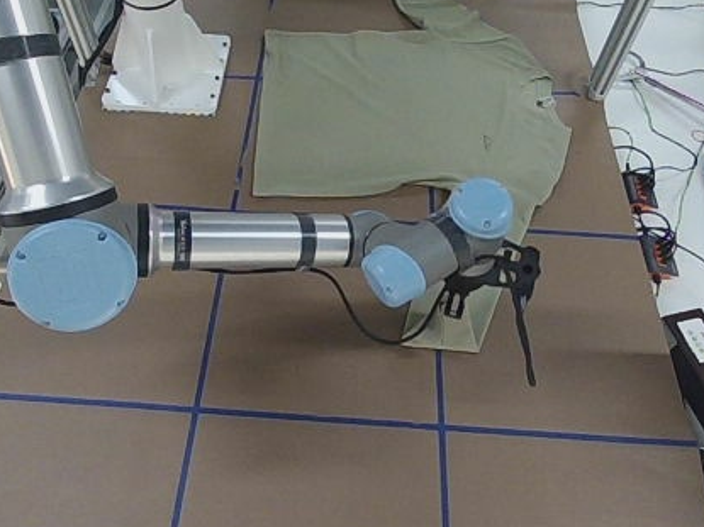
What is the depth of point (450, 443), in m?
0.991
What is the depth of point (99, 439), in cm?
99.1
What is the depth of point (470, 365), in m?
1.065
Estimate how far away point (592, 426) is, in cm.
100.5
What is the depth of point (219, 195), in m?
1.277
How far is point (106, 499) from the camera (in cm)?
94.1
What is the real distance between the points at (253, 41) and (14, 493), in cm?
111.1
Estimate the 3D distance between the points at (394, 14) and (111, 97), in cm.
74.7
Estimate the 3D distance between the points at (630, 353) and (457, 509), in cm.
41.6
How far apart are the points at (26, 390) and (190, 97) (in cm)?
71.3
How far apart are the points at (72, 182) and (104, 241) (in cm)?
6.7
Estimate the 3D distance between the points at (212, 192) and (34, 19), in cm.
71.7
